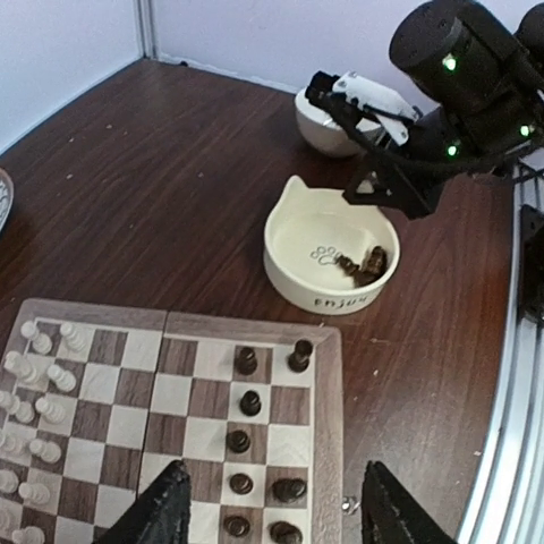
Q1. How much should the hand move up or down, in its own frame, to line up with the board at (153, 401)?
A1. 10.1 cm down

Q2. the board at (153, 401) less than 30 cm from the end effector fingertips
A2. yes

